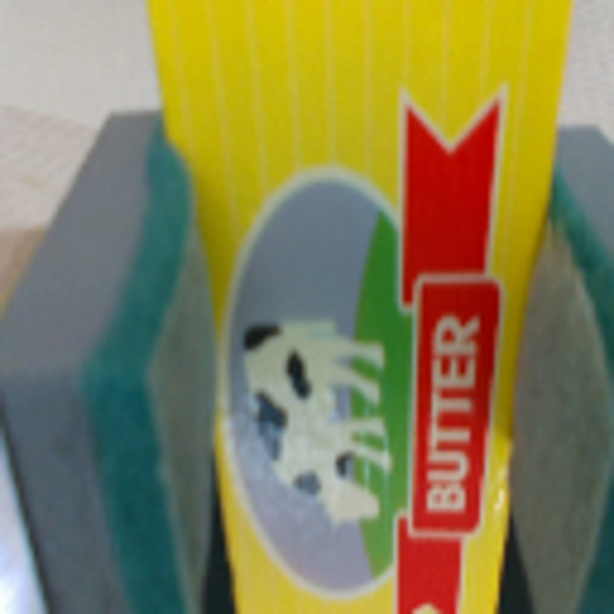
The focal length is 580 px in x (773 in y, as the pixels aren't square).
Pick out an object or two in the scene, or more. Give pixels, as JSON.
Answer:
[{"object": "yellow butter packet", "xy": [362, 218]}]

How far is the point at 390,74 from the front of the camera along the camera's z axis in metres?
0.063

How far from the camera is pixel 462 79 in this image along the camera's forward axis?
63mm
